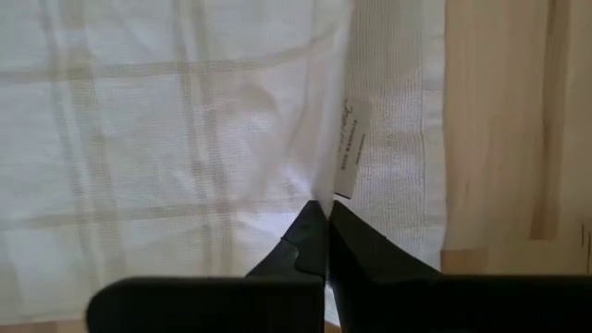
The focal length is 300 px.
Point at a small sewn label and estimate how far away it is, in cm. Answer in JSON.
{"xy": [350, 147], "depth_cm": 17.3}
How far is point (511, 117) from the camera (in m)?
0.175
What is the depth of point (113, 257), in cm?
17.3
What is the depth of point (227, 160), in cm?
17.1
